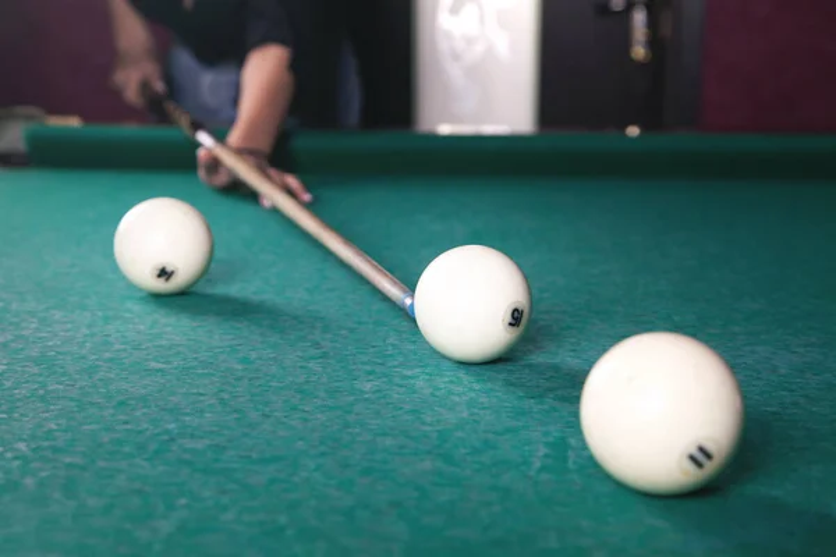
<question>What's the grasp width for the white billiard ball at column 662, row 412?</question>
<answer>6.8 centimeters</answer>
